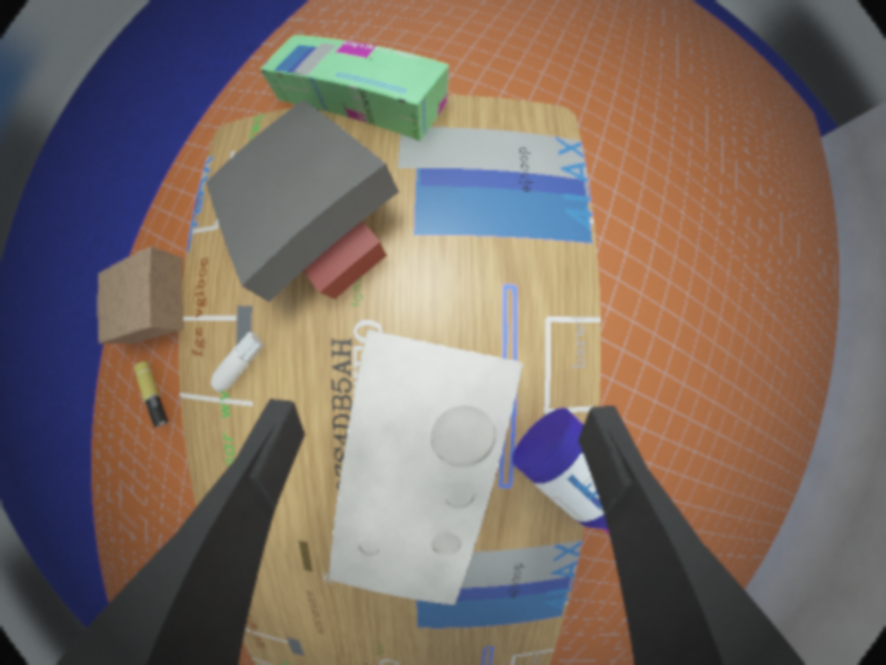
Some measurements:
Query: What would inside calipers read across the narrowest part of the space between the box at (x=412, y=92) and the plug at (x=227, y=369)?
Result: ~16.1 centimeters.
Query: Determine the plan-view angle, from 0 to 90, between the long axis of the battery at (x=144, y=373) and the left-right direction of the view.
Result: ~64°.
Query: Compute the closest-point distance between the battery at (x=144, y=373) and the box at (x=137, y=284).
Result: ~1.7 centimeters.
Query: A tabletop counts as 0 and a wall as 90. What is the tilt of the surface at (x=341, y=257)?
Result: ~1°.
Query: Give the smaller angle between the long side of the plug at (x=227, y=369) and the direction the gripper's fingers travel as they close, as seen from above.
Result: ~44°.
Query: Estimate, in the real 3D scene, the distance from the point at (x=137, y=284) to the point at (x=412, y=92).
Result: ~21.6 centimeters.
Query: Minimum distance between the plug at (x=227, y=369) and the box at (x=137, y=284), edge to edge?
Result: ~4.6 centimeters.
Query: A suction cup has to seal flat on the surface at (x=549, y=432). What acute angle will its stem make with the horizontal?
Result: ~0°.
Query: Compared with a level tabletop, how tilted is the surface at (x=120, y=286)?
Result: ~0°.
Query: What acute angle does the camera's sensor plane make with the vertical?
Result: ~88°.
